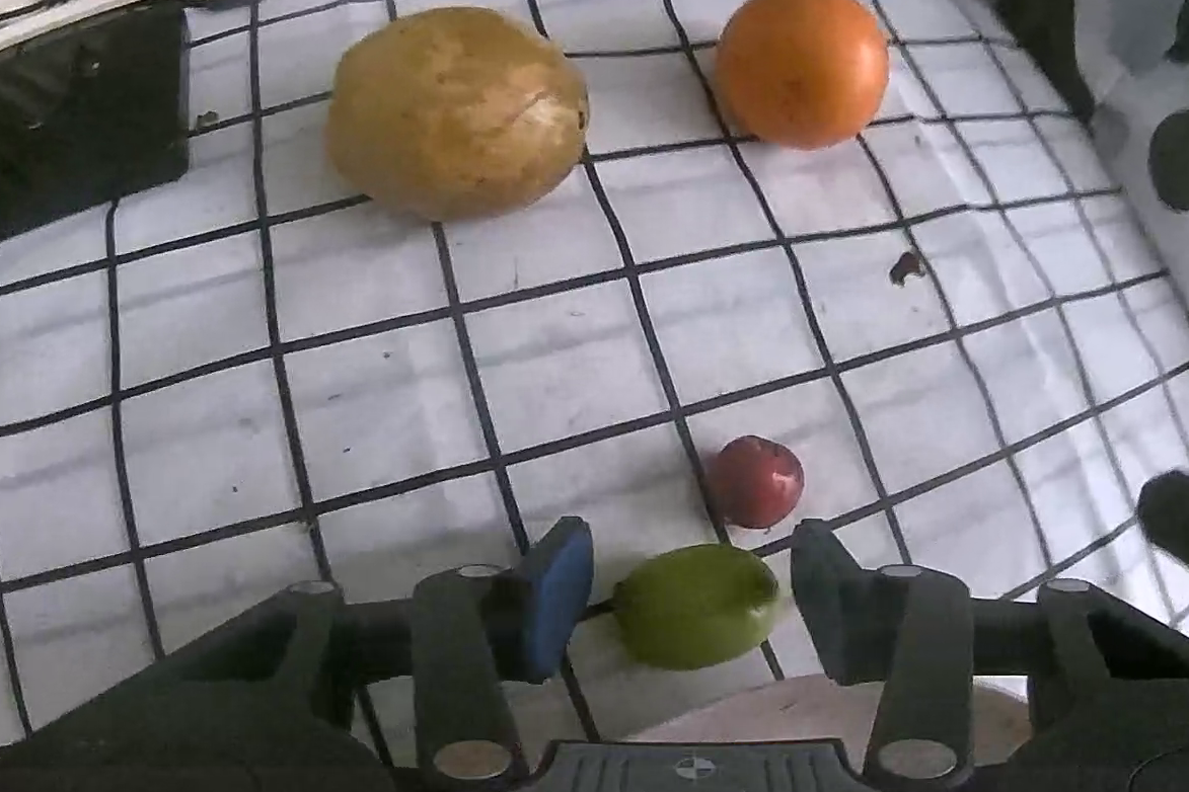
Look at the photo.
Reading the image from left to right, which do you come to first, the yellow-brown round fruit at <458, 110> or the orange at <803, 65>? Format: JSON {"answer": "the yellow-brown round fruit"}
Suppose the image is mirrored so that its left and right trade places. Is the orange at <803, 65> then on the left or right side? Format: JSON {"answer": "left"}
If you index the photo as a matrix with rows counted from the top, does the small red fruit at <755, 482> sit in an earlier row than the yellow-brown round fruit at <458, 110>? Format: JSON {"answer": "no"}
Asked which side of the yellow-brown round fruit at <458, 110> the small red fruit at <755, 482> is on, which answer would be the truth, left or right? Format: JSON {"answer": "right"}
If a camera's view just spans the small red fruit at <755, 482>, would the orange at <803, 65> at that same distance fit inside it too? Format: JSON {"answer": "no"}
Suppose you set the orange at <803, 65> and the small red fruit at <755, 482> one over the other. Which one could fully conceal the other beneath it, the small red fruit at <755, 482> or the orange at <803, 65>? Format: JSON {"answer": "the orange"}
